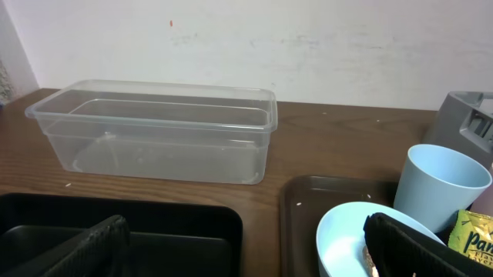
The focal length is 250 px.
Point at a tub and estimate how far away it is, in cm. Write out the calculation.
Location: (161, 126)
Edges: (38, 123), (269, 137)
Size in the image = √((269 − 38)² + (137 − 123)²) = 231 px
Physical size ≈ 29.5 cm
Distance from the camera = focal length × physical size / size in the image = 250 × 29.5 / 231 = 31.9 cm
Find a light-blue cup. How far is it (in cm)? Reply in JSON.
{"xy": [442, 185], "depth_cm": 24.5}
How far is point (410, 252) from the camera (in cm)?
7.1
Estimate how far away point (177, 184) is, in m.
0.35
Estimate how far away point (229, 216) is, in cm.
25.9
